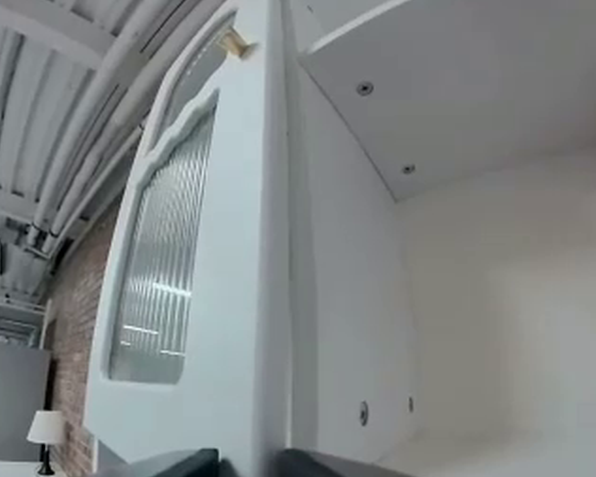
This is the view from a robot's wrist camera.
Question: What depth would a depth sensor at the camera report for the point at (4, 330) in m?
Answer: 1.73 m.

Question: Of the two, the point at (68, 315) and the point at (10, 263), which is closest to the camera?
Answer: The point at (68, 315).

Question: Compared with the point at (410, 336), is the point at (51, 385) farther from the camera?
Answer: Yes.

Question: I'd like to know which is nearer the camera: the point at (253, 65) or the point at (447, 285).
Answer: The point at (253, 65).

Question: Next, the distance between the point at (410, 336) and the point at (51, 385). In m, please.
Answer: 2.55 m.

